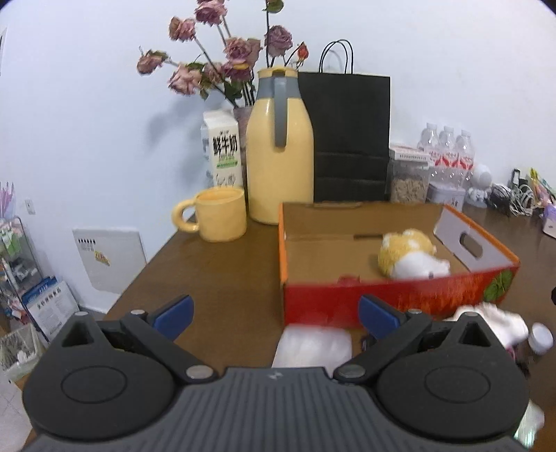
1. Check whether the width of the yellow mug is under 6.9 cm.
nope
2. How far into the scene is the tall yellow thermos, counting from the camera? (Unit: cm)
46
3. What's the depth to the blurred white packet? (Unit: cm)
20
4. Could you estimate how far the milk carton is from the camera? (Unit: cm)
56
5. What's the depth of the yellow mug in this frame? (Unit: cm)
45
